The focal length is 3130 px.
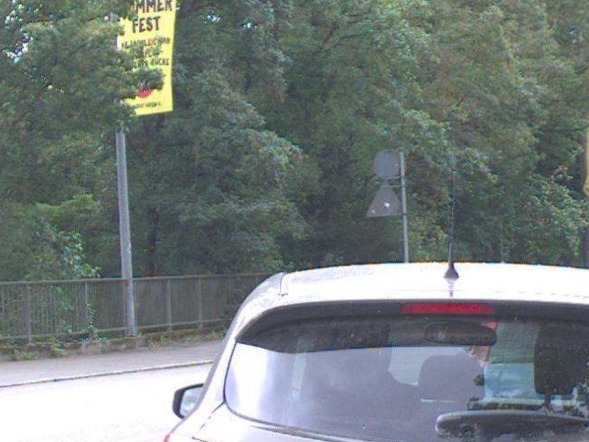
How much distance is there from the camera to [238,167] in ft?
209

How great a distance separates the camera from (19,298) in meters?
49.9

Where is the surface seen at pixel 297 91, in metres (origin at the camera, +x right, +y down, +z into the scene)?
(0.06, -2.64, 64.42)

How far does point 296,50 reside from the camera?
61.5 m

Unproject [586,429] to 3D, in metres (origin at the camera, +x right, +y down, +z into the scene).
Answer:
(0.78, 0.55, 8.34)

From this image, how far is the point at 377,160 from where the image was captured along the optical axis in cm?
7224

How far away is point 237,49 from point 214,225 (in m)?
3.81

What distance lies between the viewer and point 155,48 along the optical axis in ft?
176

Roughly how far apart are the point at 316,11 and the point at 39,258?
42.9ft

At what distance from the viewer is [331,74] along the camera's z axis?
6527 cm

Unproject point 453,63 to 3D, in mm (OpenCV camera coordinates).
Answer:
(3718, -3653, 73471)

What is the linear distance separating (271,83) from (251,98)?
755 cm

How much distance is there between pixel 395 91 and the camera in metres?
65.0

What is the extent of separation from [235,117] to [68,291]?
10.1 meters

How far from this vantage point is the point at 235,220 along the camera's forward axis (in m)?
58.4

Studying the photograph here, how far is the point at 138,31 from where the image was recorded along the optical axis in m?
48.8
